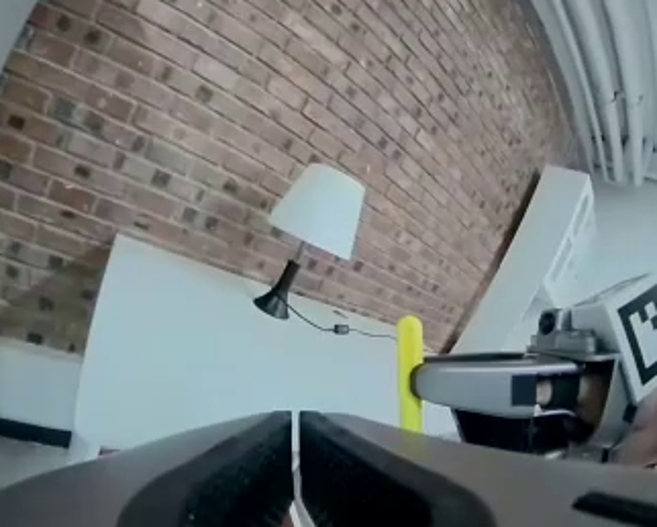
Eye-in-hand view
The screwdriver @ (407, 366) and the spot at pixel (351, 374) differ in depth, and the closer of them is the screwdriver @ (407, 366).
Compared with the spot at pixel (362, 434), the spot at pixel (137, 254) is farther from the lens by 53 cm.
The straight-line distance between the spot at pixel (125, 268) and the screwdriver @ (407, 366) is 56 cm.
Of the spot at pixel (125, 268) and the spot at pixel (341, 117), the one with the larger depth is the spot at pixel (341, 117).
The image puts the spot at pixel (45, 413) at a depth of 63 cm.
